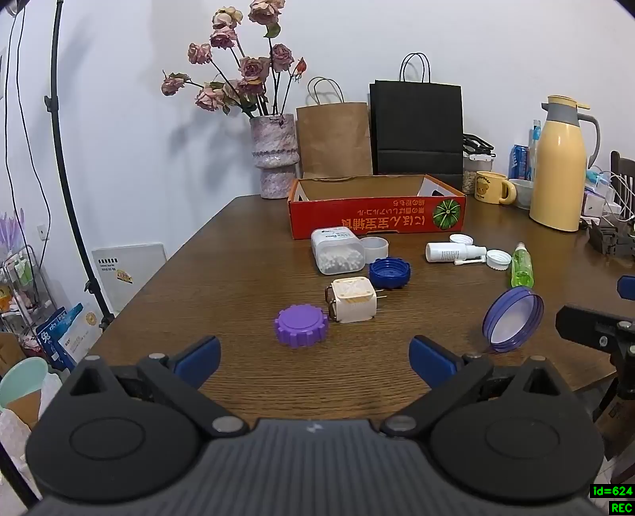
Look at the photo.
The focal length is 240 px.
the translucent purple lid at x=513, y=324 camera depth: 17.1 centimeters
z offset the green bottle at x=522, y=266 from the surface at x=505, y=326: 7.9 centimeters
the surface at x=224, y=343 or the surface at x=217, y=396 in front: the surface at x=217, y=396
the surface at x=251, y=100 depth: 51.1 centimeters
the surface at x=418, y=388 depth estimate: 17.1 centimeters
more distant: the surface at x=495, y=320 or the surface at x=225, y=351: the surface at x=225, y=351
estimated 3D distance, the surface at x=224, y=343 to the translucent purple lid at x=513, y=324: 29.1 centimeters
